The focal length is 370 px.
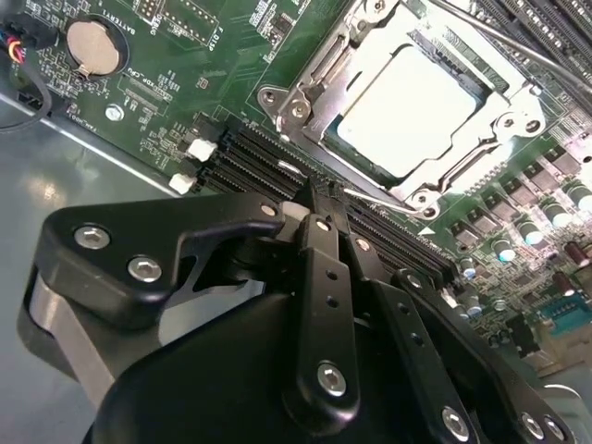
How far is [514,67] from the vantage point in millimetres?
136

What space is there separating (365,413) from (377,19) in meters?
0.121

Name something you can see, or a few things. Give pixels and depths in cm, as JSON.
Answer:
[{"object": "cpu cover", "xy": [319, 78], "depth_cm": 14.0}]

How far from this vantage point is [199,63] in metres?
0.146

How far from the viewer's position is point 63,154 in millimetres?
155

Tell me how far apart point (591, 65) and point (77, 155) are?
0.208 metres

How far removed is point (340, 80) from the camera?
13.9 centimetres

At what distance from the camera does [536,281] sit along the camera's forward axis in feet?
0.661

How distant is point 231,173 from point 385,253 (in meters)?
0.090

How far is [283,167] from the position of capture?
0.170 metres

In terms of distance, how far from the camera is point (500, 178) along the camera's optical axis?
166mm

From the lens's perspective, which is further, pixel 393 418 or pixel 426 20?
pixel 426 20

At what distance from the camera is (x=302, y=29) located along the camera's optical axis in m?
0.135

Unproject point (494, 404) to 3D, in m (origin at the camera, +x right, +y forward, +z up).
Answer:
(0.046, 0.083, -0.042)

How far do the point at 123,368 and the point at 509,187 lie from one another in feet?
0.550

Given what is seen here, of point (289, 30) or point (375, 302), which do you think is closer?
point (375, 302)

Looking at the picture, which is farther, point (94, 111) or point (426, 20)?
point (94, 111)

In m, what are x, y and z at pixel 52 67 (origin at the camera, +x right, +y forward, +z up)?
(-0.101, 0.152, 0.064)
